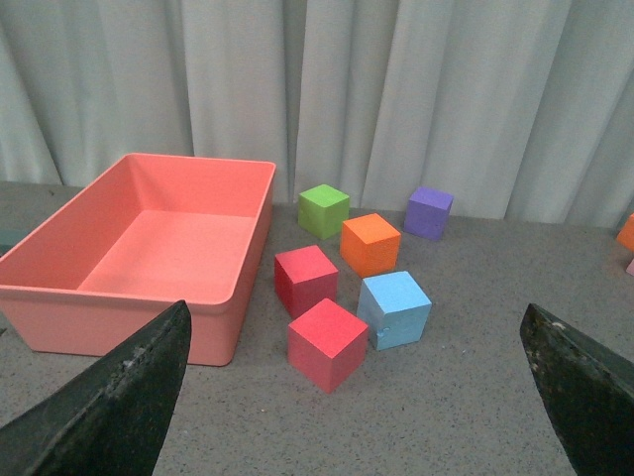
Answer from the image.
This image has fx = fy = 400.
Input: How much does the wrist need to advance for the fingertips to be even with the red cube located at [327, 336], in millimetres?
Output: 210 millimetres.
